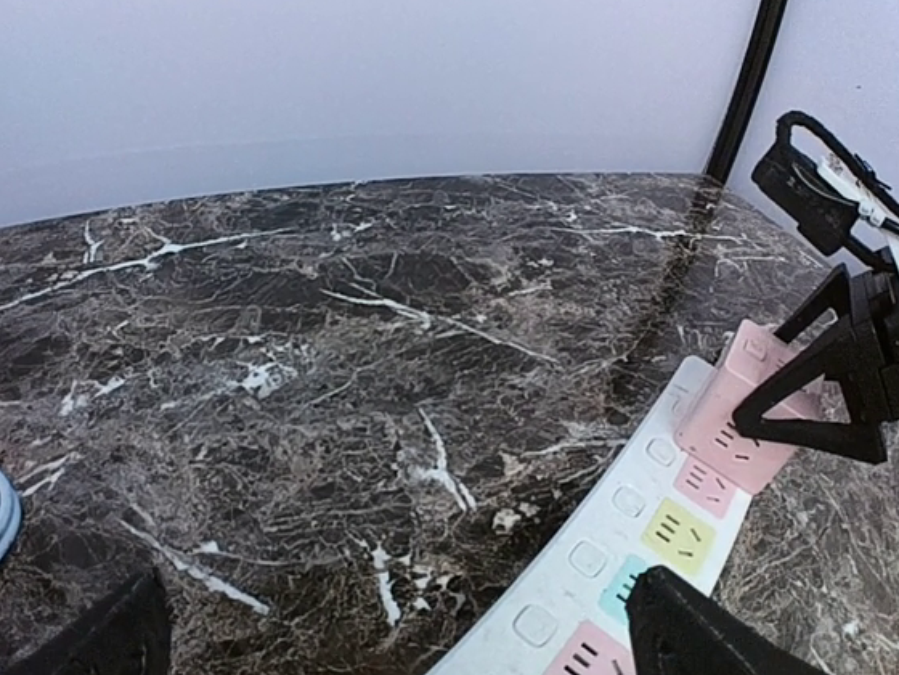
<question>Cutting the photo along a vertical line between the white power strip at (x=553, y=642) and the marble at (x=328, y=404), which half, left or right, would the white power strip at (x=553, y=642) end up in?</question>
<answer>right</answer>
<question>If the robot must leave behind whichever item appears nearer the top of the photo, which of the white power strip at (x=553, y=642) or the marble at (x=328, y=404) does it take?</question>
<answer>the white power strip</answer>
<question>Is this statement false or true: the marble at (x=328, y=404) is not to the right of the white power strip at (x=553, y=642)?</question>
<answer>true</answer>
